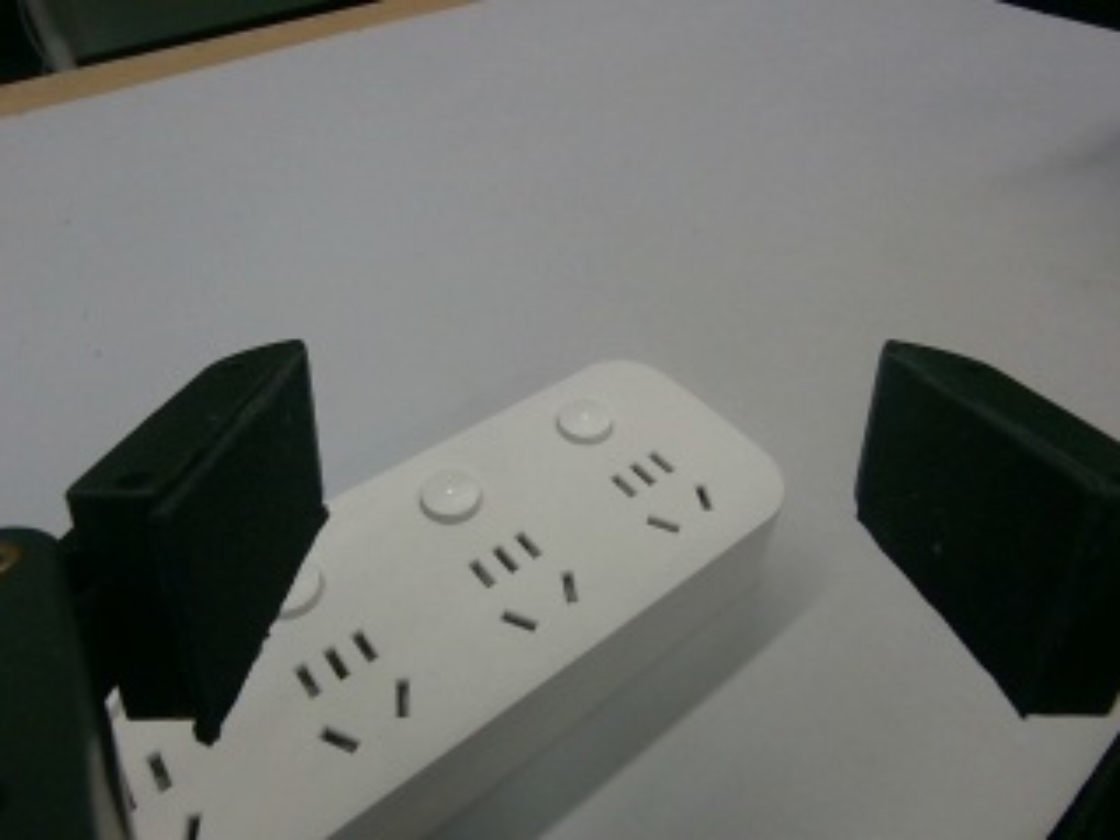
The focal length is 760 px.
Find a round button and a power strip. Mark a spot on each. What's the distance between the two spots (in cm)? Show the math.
Round button: pixel (449, 491), depth ≈ 18.4 cm
Power strip: pixel (530, 558), depth ≈ 17.3 cm
Offset in the image plane ≈ 2.4 cm
Depth offset = 18.4 - 17.3 = 1.1 cm
Straight-line distance = √(offset in the image plane² + depth offset²) = √(2.4² + 1.1²) = 2.6 cm
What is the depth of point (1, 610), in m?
0.062
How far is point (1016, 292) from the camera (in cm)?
30.3
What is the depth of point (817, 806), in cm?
16.4
